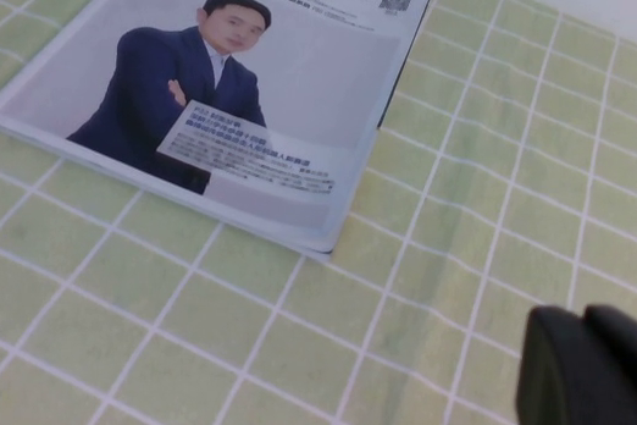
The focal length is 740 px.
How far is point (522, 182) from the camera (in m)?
0.480
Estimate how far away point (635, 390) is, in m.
0.090
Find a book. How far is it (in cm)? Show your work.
Position in the image: (225, 78)
Edges: (83, 9), (379, 123)
Size in pixels = √((379 − 83)² + (123 − 9)²) = 317 px
Physical size ≈ 21.1 cm
Distance = focal length × physical size ÷ size in pixels = 740 × 21.1 ÷ 317 = 49.3 cm
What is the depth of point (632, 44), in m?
0.607
